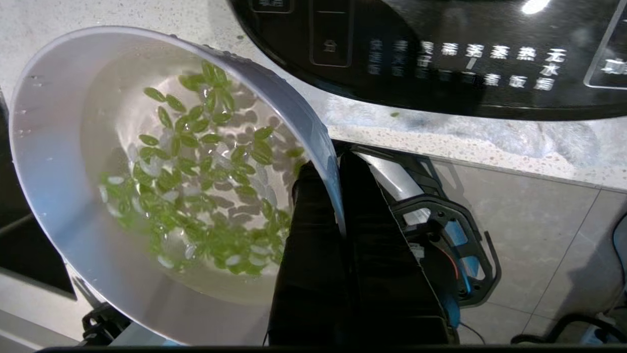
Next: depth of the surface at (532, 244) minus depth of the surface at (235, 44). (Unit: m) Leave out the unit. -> 0.96
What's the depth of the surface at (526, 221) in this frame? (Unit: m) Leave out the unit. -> 1.29
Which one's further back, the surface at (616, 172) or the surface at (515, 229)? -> surface at (515, 229)
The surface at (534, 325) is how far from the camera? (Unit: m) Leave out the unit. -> 1.46
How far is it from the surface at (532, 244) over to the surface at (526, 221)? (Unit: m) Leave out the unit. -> 0.12
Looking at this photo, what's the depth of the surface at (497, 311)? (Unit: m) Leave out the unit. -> 1.49
